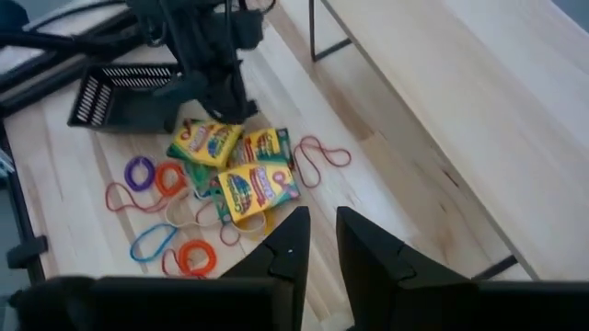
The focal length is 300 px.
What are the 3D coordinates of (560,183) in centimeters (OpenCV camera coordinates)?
(23.2, 1.5, 26.0)

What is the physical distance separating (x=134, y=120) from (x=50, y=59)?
211mm

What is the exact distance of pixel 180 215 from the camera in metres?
0.439

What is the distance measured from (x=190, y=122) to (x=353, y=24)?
0.915 feet

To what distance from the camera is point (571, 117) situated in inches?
10.87

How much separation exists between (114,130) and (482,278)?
56.2 centimetres

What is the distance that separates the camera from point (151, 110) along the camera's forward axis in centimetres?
49.7

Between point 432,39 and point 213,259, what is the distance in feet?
1.260

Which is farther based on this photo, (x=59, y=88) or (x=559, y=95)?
(x=59, y=88)

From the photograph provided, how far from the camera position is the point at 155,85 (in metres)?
0.501

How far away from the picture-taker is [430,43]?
31.7 centimetres

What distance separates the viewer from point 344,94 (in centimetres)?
47.3

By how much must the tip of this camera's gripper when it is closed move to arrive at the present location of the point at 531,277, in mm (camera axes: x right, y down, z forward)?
(186, 73, 137)

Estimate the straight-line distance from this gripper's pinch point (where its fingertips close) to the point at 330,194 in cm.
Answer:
32.2

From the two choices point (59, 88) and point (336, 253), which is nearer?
point (336, 253)

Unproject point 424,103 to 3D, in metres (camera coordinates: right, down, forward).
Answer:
(0.129, -0.063, 0.296)

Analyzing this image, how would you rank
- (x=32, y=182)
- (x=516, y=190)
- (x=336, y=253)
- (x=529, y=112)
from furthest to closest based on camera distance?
(x=32, y=182), (x=336, y=253), (x=529, y=112), (x=516, y=190)

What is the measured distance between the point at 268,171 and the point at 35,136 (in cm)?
41.8

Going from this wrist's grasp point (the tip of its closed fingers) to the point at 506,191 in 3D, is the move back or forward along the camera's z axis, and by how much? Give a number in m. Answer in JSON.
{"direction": "forward", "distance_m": 0.153}

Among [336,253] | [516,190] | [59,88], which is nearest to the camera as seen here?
[516,190]

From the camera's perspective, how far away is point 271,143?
0.443m

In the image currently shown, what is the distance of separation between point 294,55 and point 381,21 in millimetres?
199

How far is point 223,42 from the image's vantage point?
12.45 inches

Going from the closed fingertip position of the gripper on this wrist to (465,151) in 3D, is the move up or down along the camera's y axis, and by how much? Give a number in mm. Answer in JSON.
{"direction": "up", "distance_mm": 33}

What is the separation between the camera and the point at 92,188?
0.467 metres

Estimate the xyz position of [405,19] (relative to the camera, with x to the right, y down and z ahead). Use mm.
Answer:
(122, -162, 329)

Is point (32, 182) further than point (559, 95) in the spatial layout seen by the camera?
Yes
